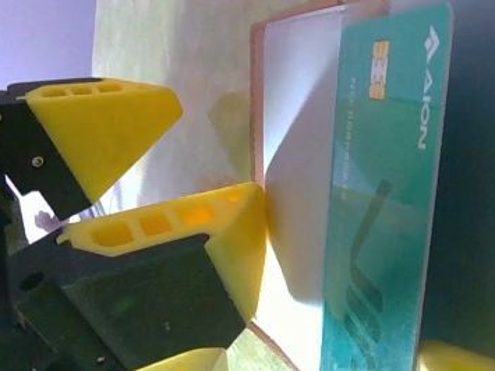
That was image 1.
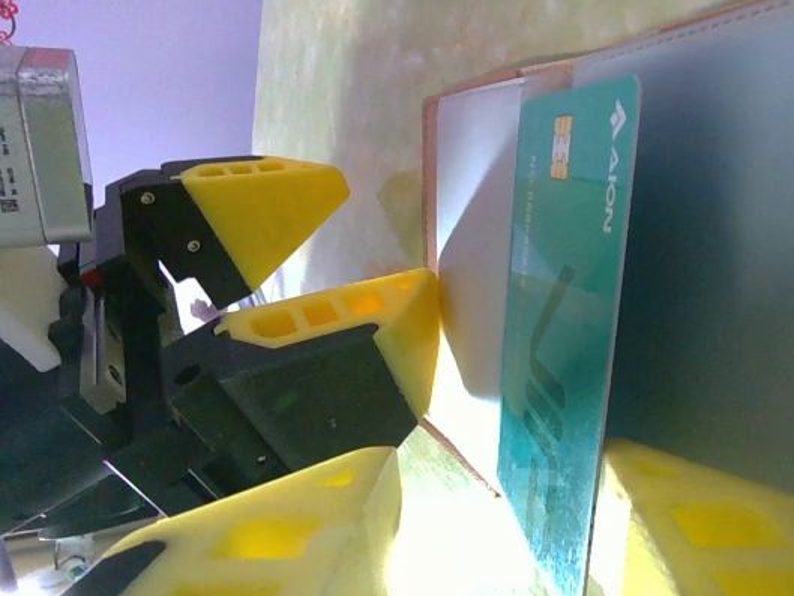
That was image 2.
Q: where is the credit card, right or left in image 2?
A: right
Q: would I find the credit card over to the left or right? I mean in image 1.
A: right
